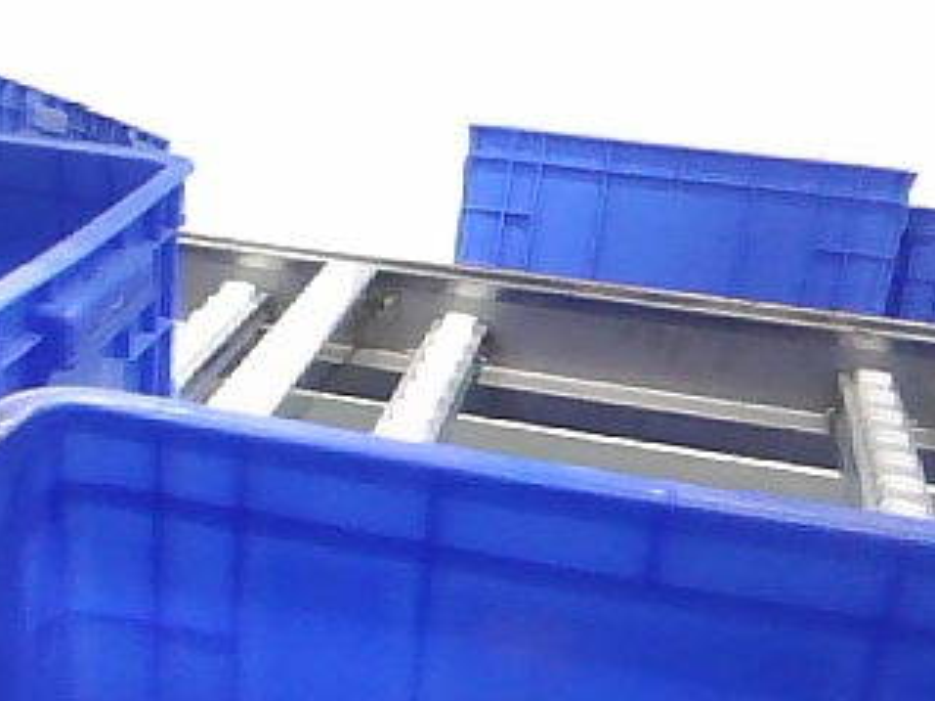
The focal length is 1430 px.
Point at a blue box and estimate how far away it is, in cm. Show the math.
Position in the image: (564, 206)
Edges: (463, 195), (897, 243)
Size in pixels = √((897 − 463)² + (243 − 195)²) = 437 px
Actual size ≈ 33.0 cm
Depth = focal length × actual size ÷ size in pixels = 1430 × 33.0 ÷ 437 = 108.0 cm
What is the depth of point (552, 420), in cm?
97.1
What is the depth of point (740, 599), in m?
0.419
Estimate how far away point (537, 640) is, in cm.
44.2
